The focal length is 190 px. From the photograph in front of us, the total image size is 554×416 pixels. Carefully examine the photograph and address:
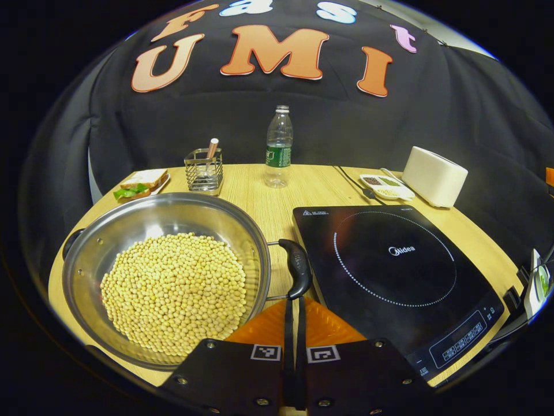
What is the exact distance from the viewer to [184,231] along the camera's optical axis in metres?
0.275

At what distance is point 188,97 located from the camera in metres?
0.515

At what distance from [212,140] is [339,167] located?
499mm

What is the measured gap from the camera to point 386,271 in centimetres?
17.7

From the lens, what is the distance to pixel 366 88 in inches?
21.11

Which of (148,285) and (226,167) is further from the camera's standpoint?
(226,167)

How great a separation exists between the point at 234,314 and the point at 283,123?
1.398 ft

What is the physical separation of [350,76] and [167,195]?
764 mm

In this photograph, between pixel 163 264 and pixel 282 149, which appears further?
pixel 282 149

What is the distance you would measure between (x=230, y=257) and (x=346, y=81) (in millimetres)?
773

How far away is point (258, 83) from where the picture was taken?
1.712 ft

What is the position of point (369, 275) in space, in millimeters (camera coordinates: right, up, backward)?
(102, -86, -174)

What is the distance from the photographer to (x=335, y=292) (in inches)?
6.21

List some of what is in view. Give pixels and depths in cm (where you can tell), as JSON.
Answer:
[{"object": "steel pot", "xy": [98, 242]}, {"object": "wire holder", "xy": [203, 169]}, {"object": "white toaster", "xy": [434, 176], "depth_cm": 38.8}, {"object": "water bottle", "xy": [279, 147]}, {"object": "plate", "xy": [160, 186], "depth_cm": 43.0}, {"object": "divided snack dish", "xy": [384, 186], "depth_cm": 46.8}]

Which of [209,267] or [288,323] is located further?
[209,267]

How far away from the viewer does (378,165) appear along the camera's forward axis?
30.81 inches

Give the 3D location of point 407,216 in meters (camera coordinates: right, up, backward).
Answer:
(0.241, -0.018, -0.279)

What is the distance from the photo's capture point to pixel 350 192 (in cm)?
47.4
